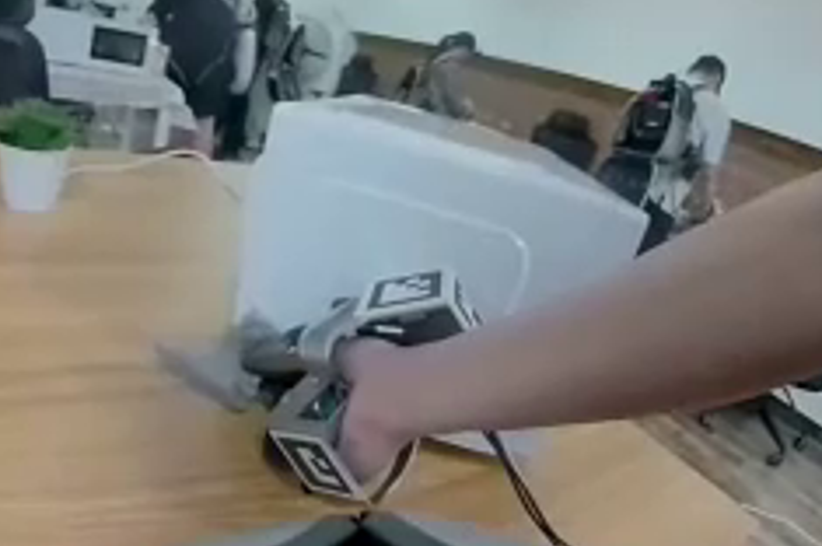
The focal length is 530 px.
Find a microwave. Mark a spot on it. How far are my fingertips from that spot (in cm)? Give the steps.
Where the fingertips would meet: pixel (395, 487), depth ≈ 11.0 cm
Microwave: pixel (417, 222), depth ≈ 40.4 cm
Forward = object depth − fingertip depth = 40.4 − 11.0 = 29.4 cm
Right of the fingertips ≈ 3.7 cm
Down from the fingertips ≈ -7.0 cm
Total distance = √(forward² + right² + down²) = √(29.4² + 3.7² + (-7.0)²) = 30.4 cm
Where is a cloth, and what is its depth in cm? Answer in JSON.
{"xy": [204, 372], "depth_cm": 43.9}
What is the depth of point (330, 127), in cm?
39.3
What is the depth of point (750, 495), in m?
1.736
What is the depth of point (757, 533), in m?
1.520
